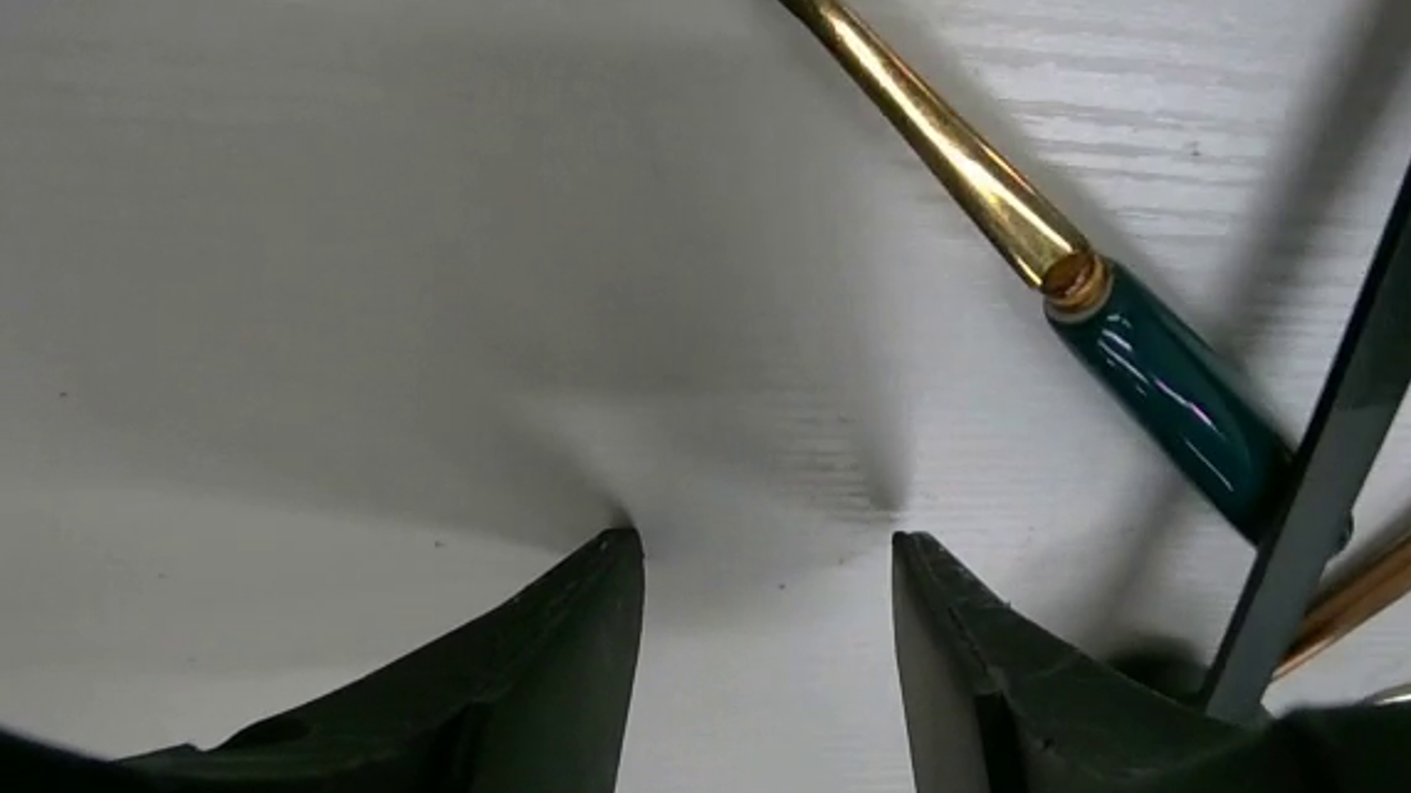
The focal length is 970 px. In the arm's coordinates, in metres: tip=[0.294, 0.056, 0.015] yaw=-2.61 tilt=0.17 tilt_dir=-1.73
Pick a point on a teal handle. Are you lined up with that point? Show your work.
Teal handle: at (1167, 376)
Spot straight below the gripper: (758, 536)
Gap right in the image ≈ 0.052 m
Gap up in the image ≈ 0.038 m
Image right, in the arm's axes = (cos(yaw), sin(yaw)) = (cos(-2.61), sin(-2.61)) = (-0.862, -0.507)
Image up, in the arm's axes = (-sin(yaw), cos(yaw)) = (0.507, -0.862)
Move = gap right × image right + gap up × image up = 0.052 × (-0.862, -0.507) + 0.038 × (0.507, -0.862) = (-0.026, -0.059) m
Goal = tip + move = (0.294, 0.056) + (-0.026, -0.059) = (0.268, -0.003) m
Distance to move = √((-0.026)² + (-0.059)²) = 0.064 m
Lined up (within 0.02 m)? 0.064 ≥ 0.02, so no
